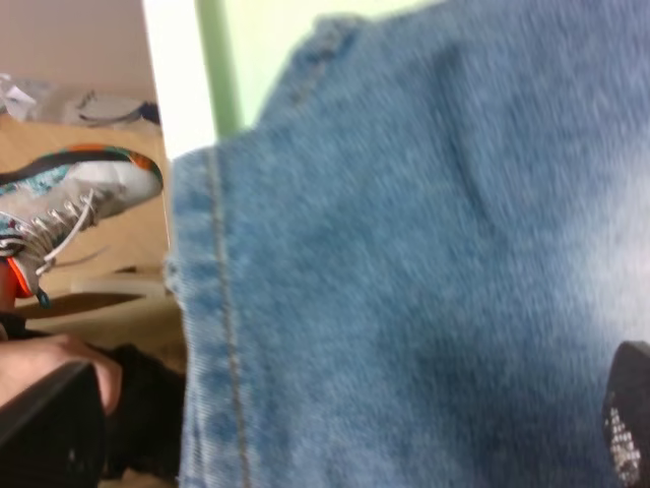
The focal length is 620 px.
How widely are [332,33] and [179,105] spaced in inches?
3.41

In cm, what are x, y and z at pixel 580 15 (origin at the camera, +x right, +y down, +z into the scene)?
(8.2, -7.3, 20.0)

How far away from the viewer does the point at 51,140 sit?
126.0cm

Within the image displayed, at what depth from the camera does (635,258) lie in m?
0.196

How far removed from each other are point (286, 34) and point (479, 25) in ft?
0.268

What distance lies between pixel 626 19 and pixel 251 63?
0.474 ft

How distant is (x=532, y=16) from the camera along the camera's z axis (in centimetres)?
20.7

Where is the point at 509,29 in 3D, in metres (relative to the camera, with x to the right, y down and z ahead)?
(0.062, -0.071, 0.209)

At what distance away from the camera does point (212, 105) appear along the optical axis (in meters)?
0.275

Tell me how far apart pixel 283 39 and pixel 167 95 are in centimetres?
6.8

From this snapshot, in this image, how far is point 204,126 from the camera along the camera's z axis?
0.278 metres

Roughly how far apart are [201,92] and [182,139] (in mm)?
24

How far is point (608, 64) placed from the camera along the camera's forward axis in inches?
7.75

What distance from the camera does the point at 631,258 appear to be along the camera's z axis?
0.643ft

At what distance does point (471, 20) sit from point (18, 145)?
130.4cm

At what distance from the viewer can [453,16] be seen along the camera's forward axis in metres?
0.218

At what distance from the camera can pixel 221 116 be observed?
10.79 inches

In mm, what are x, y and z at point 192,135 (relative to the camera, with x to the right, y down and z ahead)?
(-61, -49, 283)
